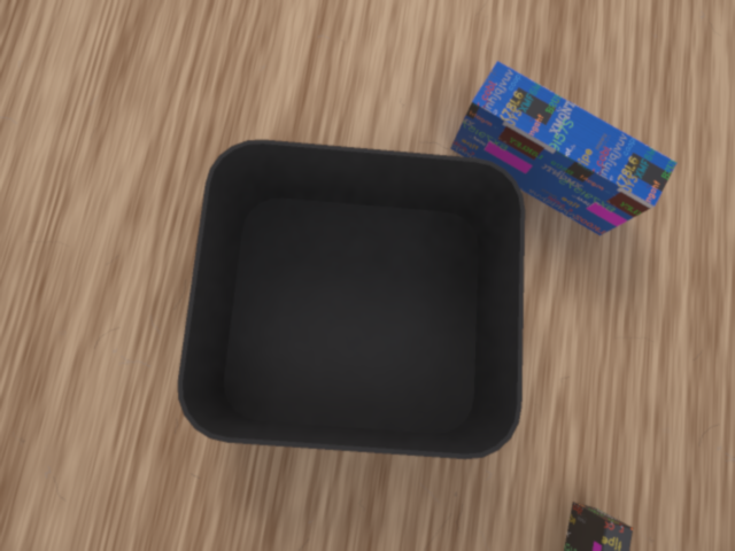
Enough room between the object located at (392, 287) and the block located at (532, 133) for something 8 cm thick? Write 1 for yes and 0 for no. 0
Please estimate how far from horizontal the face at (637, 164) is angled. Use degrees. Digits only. 0
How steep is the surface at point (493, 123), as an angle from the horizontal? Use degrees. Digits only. 90
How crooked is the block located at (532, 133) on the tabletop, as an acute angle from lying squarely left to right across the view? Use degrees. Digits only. 31
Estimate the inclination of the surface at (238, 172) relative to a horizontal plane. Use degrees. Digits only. 90
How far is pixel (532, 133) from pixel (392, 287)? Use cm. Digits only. 12
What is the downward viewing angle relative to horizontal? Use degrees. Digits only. 79
